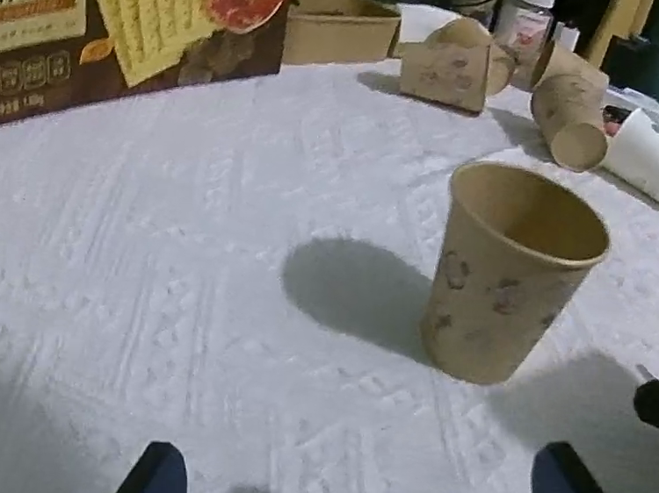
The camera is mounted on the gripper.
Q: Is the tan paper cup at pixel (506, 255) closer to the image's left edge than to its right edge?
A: no
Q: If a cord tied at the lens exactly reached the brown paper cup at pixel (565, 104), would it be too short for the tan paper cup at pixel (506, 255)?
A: no
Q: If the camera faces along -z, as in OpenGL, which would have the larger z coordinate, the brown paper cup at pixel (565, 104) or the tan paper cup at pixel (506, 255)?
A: the tan paper cup
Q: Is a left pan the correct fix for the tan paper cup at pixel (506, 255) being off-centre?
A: no
